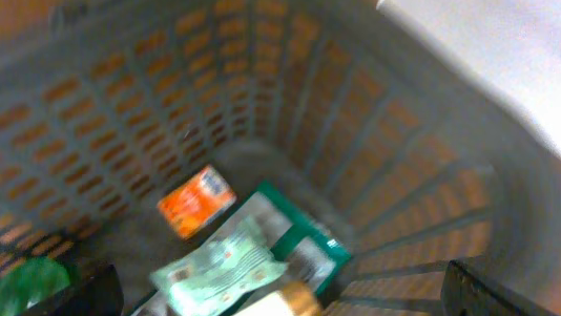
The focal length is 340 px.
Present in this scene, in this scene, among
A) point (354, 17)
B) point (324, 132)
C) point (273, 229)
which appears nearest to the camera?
point (354, 17)

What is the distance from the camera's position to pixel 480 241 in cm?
20.1

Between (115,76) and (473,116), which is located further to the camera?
(115,76)

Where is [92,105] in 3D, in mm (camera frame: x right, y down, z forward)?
(-147, -41, 268)

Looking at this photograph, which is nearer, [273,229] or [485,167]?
[485,167]

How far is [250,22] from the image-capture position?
0.988ft

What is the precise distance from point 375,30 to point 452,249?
15.7 cm

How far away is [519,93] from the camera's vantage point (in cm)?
52.4

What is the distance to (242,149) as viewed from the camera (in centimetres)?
44.6

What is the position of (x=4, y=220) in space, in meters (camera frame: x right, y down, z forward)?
(-0.231, 0.053, 0.285)

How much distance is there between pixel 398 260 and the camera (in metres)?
0.300

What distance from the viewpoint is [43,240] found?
335 mm

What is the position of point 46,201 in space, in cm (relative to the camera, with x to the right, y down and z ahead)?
(-20.8, 3.8, 30.3)

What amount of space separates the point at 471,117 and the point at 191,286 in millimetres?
299

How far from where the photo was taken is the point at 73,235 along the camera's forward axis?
0.360 m

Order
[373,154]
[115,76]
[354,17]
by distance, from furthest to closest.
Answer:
[373,154] > [115,76] > [354,17]

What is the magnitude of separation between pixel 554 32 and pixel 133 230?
0.590 meters

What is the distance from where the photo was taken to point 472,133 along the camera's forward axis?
209 mm

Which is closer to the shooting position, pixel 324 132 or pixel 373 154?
pixel 373 154

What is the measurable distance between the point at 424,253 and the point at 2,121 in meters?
0.315

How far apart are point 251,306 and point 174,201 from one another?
14.9 centimetres

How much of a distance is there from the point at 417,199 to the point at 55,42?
28.6 cm

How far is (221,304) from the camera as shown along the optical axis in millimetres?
349
